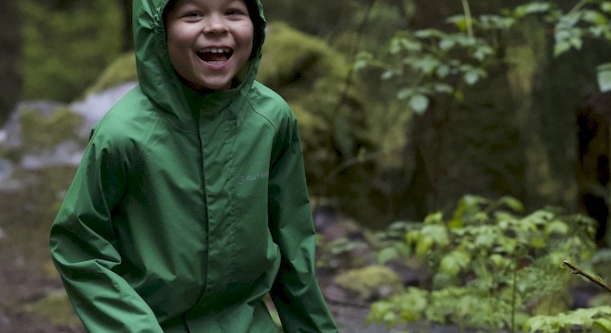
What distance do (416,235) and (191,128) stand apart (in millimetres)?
2271

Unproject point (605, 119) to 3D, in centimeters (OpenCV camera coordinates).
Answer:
(206, -32, 826)

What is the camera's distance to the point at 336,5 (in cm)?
1200

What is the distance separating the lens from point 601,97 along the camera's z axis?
8.20m

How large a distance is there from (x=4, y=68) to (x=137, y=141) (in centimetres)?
1576

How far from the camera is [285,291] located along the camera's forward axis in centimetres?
369

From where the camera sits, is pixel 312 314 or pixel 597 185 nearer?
pixel 312 314

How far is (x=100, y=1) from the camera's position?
97.4 feet

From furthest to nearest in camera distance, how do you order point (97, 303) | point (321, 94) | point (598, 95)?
point (321, 94) → point (598, 95) → point (97, 303)

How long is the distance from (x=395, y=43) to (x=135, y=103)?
9.43 feet

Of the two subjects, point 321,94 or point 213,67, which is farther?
point 321,94

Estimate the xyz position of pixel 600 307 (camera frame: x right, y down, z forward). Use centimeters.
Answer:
(116, 56, 476)

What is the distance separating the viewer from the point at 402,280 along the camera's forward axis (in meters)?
8.09

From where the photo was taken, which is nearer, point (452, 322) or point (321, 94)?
point (452, 322)

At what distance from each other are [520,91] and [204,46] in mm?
6249

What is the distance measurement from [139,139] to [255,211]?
1.37 feet

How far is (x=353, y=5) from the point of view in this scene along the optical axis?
32.7 feet

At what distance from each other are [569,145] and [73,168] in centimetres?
411

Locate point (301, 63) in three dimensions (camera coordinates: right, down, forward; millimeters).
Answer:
(-38, -866, 9857)

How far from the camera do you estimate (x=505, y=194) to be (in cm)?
888

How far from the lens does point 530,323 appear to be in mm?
4714

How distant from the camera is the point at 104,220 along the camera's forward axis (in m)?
3.36

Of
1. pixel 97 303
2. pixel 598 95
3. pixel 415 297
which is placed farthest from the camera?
pixel 598 95
